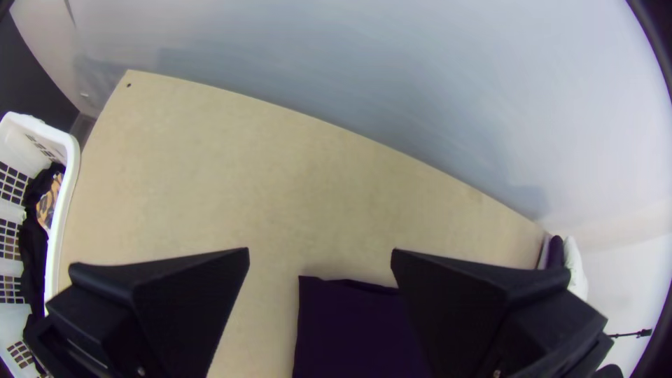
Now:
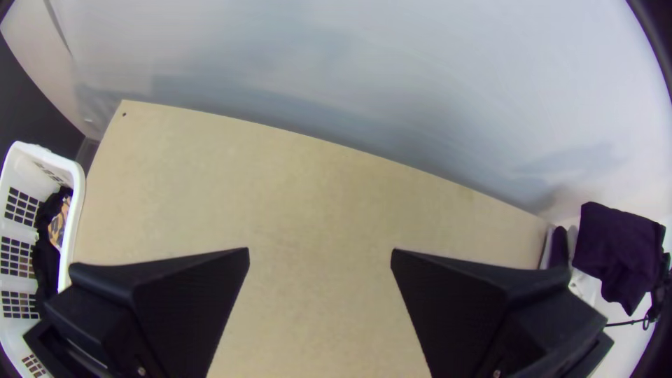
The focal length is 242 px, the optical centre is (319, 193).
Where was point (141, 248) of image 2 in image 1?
[140, 235]
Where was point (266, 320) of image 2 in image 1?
[278, 317]
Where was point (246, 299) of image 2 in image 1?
[258, 295]
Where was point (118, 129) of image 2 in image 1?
[121, 101]
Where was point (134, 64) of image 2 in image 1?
[141, 34]
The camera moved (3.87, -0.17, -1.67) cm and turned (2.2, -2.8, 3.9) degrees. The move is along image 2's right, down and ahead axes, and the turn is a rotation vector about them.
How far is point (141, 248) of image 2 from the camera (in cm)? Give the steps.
In image 1: (140, 235)
Lens distortion: too large to triangulate
Depth by eye ≈ 23.4 cm
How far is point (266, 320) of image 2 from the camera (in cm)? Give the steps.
In image 1: (278, 317)
Lens distortion: too large to triangulate
Depth by eye ≈ 24.8 cm
